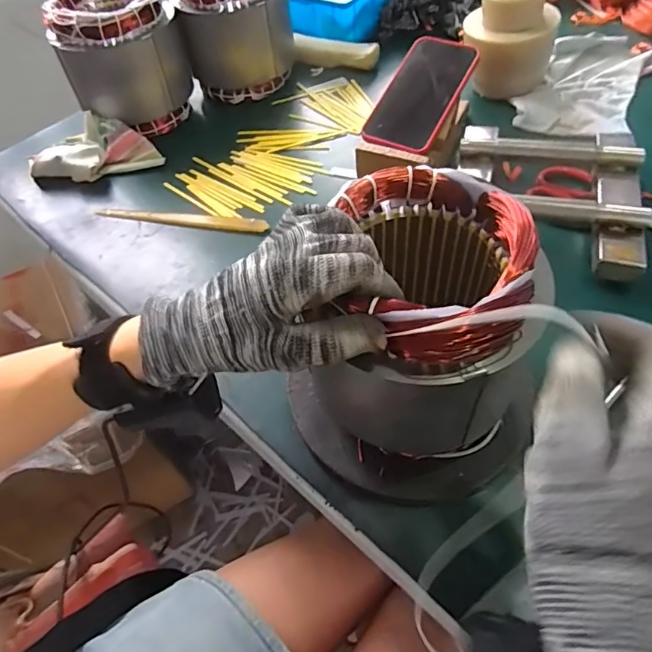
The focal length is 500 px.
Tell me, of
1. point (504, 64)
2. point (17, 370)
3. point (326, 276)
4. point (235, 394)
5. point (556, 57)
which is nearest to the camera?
point (326, 276)

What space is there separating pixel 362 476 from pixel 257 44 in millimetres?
647

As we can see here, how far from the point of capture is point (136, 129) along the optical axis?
615 mm

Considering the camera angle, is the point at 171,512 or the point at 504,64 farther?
the point at 171,512

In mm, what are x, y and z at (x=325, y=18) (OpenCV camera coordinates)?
(-2, -451, 692)

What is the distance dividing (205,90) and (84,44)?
0.18 meters

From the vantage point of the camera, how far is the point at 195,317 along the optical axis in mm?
271

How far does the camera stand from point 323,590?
21.21 inches

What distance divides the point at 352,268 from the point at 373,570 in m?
0.41

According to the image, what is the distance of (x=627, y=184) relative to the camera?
1.668 ft

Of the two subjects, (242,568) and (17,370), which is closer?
(17,370)

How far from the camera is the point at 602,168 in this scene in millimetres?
511

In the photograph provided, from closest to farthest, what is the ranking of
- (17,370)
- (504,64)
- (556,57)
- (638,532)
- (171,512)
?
(638,532)
(17,370)
(504,64)
(556,57)
(171,512)

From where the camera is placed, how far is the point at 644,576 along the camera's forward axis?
162mm

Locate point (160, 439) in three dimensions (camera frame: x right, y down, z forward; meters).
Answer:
(-0.370, 0.247, 1.121)

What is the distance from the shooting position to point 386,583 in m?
0.55

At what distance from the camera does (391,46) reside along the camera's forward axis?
0.77 m

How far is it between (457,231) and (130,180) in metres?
0.45

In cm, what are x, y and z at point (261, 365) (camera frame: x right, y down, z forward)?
(-3.5, 2.0, 26.6)

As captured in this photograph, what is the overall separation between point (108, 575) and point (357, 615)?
0.28m

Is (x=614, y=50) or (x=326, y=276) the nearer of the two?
(x=326, y=276)

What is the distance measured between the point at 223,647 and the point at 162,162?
0.53 metres

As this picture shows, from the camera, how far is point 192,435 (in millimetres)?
1127
